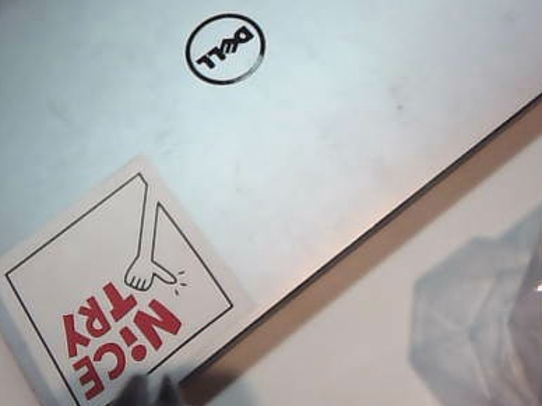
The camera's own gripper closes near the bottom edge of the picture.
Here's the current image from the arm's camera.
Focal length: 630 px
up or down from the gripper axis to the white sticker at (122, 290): down
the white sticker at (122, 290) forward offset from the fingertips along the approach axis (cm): 14.8
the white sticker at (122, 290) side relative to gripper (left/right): left
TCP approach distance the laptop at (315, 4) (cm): 24.4
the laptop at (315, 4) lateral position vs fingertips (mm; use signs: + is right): 57
